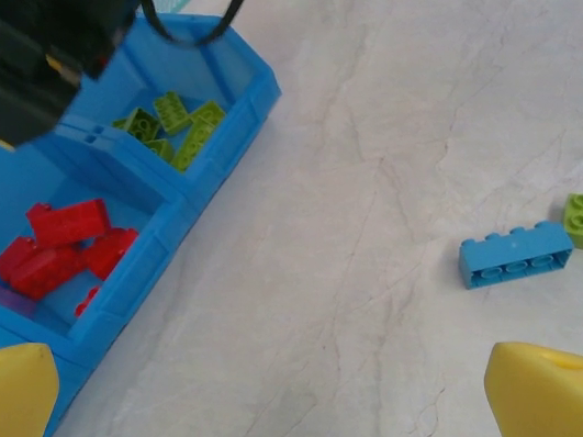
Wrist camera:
I want to know how far the tray seen at (x=220, y=169) is from the camera. [millimetres] Leave out the unit.
385
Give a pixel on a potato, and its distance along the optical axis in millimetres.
not in the image
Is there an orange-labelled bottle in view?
no
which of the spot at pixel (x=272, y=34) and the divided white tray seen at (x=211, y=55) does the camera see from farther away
divided white tray not found
